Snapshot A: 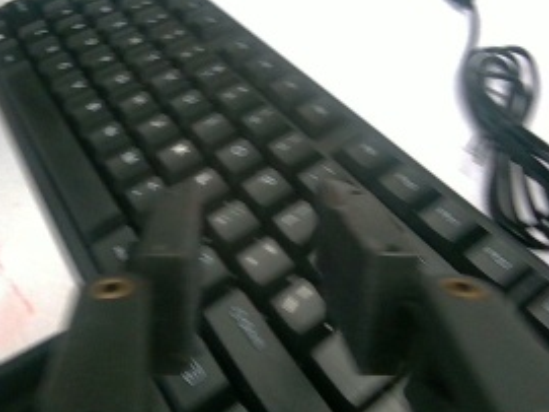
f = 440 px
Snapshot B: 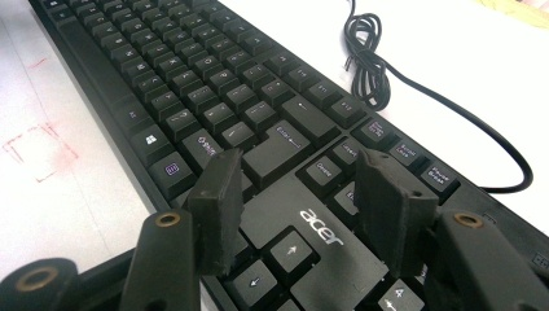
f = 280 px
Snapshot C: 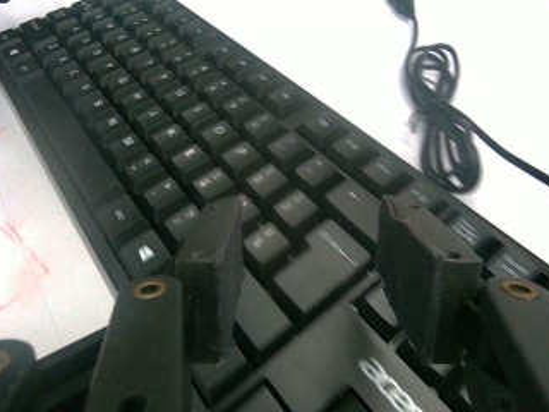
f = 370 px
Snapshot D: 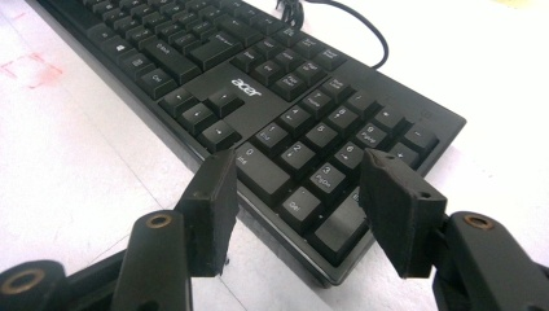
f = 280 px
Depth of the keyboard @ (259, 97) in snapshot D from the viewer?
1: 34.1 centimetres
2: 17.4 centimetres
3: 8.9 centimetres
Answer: 2
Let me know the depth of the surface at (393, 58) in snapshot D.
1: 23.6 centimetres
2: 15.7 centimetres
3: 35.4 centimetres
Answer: 1
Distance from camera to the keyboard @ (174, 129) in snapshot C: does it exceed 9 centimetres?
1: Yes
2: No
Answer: 1
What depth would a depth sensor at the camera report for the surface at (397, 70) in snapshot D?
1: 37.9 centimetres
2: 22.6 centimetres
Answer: 2
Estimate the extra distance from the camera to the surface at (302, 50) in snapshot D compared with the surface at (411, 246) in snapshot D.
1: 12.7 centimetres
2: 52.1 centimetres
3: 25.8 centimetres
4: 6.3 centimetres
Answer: 1
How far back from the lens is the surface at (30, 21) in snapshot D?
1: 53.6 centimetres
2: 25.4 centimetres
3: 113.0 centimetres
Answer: 2
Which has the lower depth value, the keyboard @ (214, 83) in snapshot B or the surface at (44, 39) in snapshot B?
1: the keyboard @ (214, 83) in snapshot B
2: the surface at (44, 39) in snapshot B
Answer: 1
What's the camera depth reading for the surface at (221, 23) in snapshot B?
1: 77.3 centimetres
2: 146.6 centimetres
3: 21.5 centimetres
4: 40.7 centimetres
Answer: 3
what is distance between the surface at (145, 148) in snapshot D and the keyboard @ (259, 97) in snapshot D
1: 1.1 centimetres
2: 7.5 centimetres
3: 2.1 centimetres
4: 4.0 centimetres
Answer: 2
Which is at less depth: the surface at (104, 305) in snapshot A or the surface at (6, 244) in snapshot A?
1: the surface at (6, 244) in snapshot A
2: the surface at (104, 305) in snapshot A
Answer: 2
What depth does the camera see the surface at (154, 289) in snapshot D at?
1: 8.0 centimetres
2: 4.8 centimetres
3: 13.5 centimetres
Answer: 2
